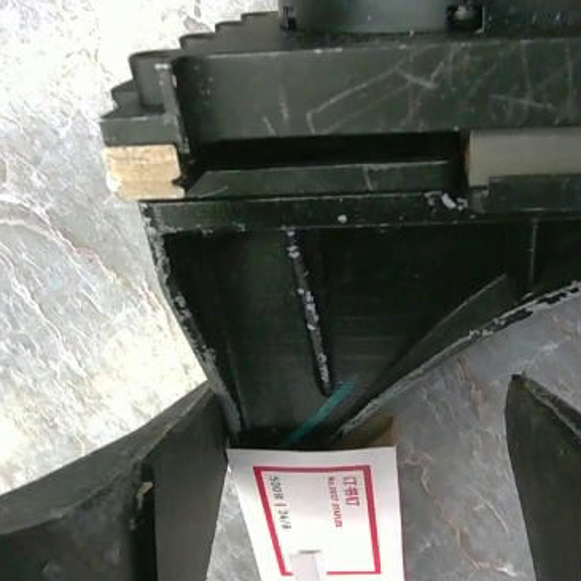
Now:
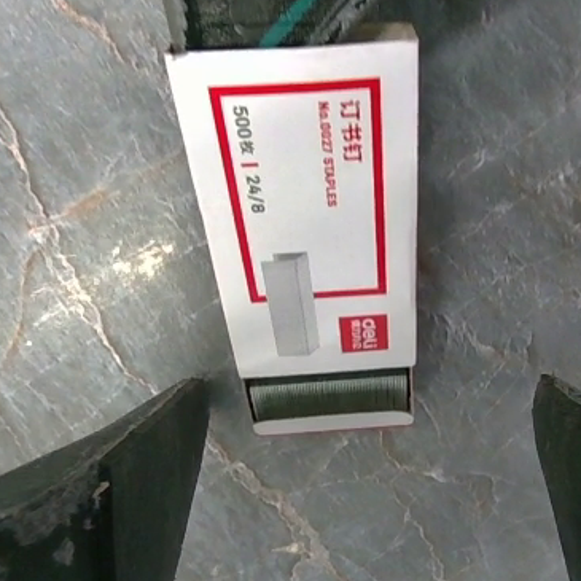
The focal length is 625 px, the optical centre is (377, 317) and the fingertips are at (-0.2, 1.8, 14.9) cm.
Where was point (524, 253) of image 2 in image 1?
[571, 382]
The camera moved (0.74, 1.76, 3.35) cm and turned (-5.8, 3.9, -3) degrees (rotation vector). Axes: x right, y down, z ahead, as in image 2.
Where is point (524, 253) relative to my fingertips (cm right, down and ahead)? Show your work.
Same point in image 1: (571, 382)
Lens distortion: small
With the camera's turn undone = (571, 382) rotated by (5.8, -3.9, 3) degrees = (522, 327)
Shift in y = 327 − 253 = 74 px
Pixels from centre = 327 − 317 = 10 px
Depth = (focal length × move down − pixels from centre × move ahead) / shift = (625 × 1.76 − 10 × 3.35) / 74 = (1100 − 33.5) / 74 = 1066.5 / 74 = 14.4 cm
Right of the camera = (x − centre x) × depth / focal length = (524 − 377) × 14.4 / 625 = 3.4 cm
Down from the camera = (y − centre y) × depth / focal length = (253 − 317) × 14.4 / 625 = -1.5 cm
From the fingertips = (right, down, depth) − fingertips = (3.4, -1.5, 14.4) − (-0.2, 1.8, 14.9) = (3.6, -3.3, -0.5) cm
Between the fingers? no
